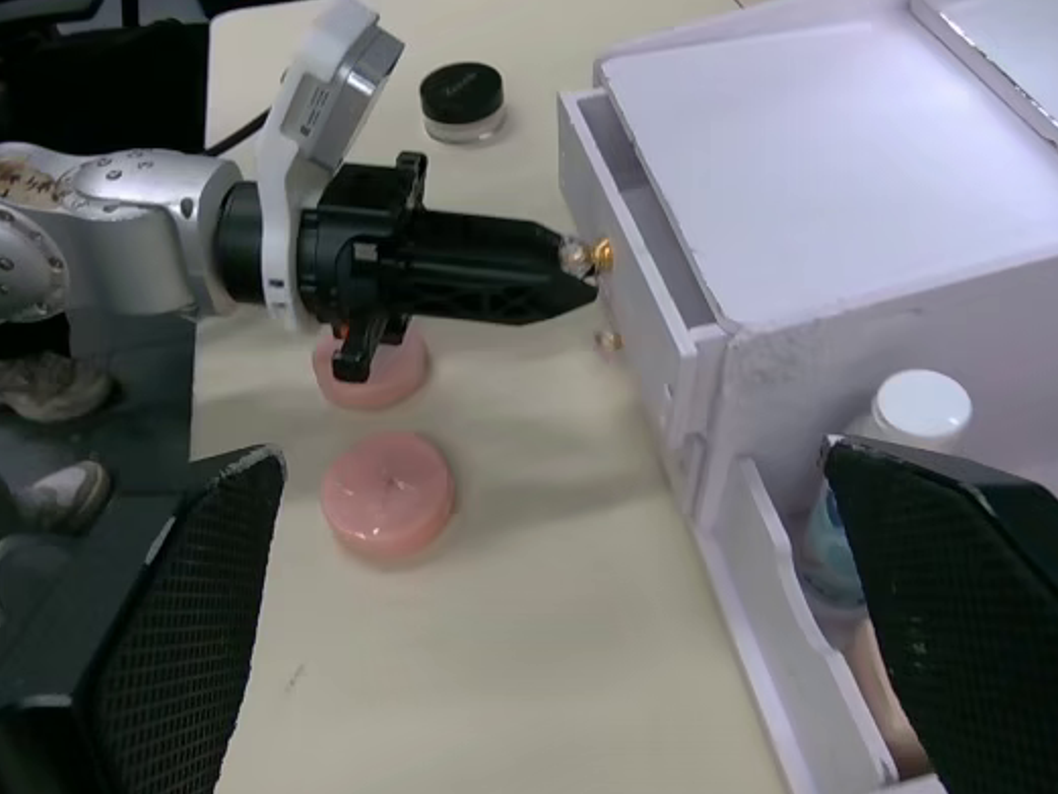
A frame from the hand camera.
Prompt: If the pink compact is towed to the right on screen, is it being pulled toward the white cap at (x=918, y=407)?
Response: yes

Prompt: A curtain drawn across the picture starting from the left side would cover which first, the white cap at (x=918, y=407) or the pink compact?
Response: the pink compact

